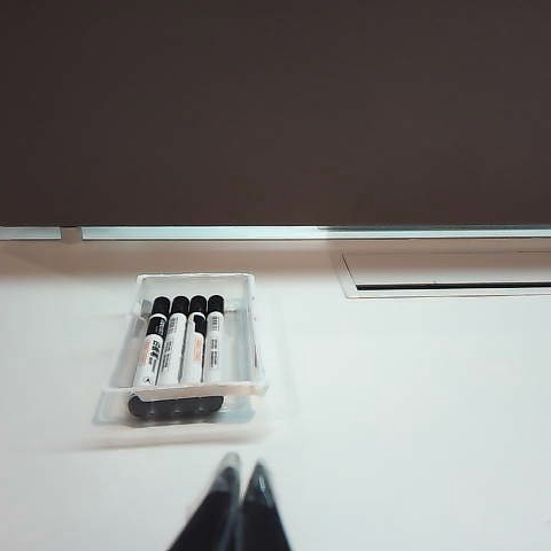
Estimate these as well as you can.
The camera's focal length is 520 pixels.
At what distance from the camera does the packaging box at (248, 332) appear in cm? Number only.
=> 42.0
